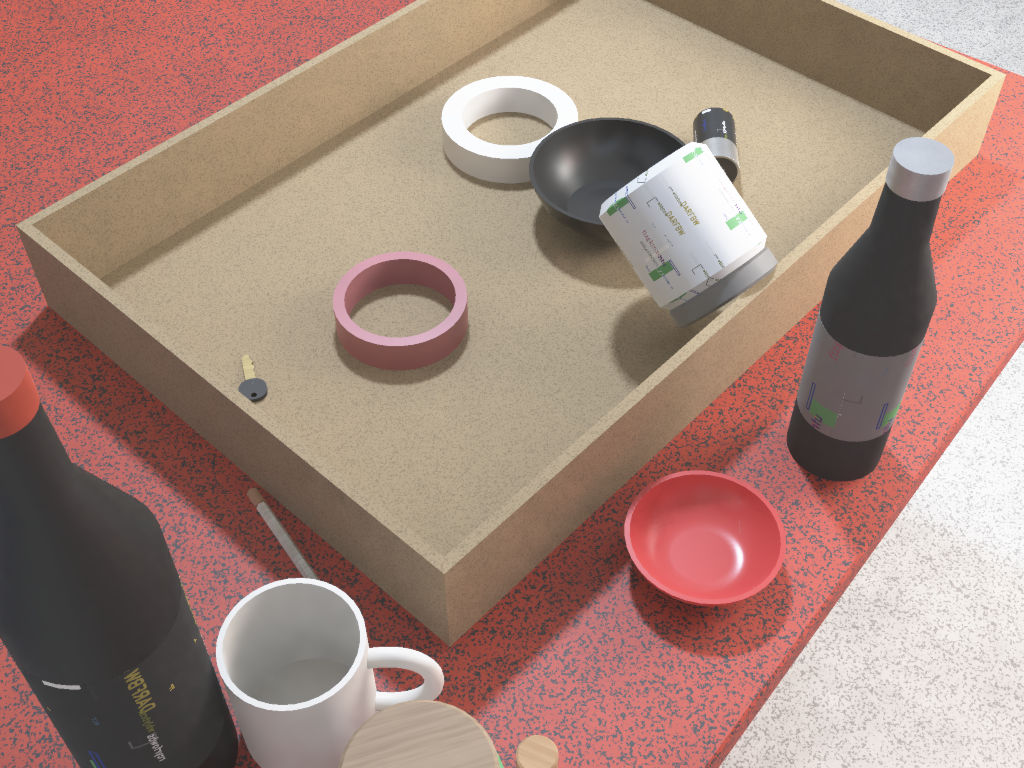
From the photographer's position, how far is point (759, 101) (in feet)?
3.37

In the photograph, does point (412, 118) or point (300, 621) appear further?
point (412, 118)

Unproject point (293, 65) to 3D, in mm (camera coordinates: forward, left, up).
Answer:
(1066, 189, 275)

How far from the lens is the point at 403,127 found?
1.00 m

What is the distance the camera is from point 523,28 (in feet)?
3.60

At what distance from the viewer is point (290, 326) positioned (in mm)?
855

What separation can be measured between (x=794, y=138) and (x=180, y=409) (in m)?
0.53

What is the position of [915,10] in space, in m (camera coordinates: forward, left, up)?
(2.272, -0.744, 0.689)

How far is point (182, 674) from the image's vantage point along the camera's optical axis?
0.55 m

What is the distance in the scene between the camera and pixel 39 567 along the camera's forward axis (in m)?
0.47

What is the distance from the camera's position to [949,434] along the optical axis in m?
0.80

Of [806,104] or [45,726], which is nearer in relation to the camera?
[45,726]

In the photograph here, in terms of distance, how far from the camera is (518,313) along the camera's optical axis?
0.86 meters

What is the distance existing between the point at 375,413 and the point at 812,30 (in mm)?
507

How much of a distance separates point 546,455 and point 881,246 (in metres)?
0.25

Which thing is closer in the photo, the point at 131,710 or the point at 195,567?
the point at 131,710

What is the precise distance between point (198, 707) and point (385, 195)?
475mm
